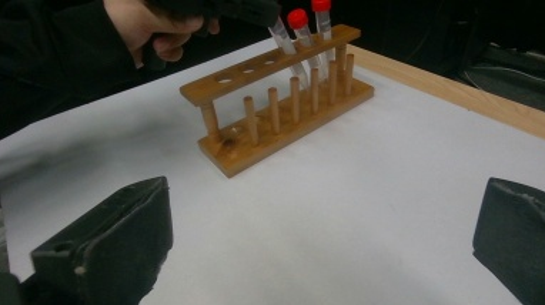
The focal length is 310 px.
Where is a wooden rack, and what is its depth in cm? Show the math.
Position in the image: (238, 144)
Endpoints: (207, 131), (351, 72)
Size in the image = sqrt((351 - 207)^2 + (131 - 72)^2) = 156 px
Actual size ≈ 19.3 cm
Depth = focal length * actual size / size in the image = 310 * 19.3 / 156 = 38.4 cm
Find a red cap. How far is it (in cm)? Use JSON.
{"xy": [296, 17], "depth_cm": 33.4}
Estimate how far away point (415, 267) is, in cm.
24.7
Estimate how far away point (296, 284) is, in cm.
24.3
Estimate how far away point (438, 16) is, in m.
1.359
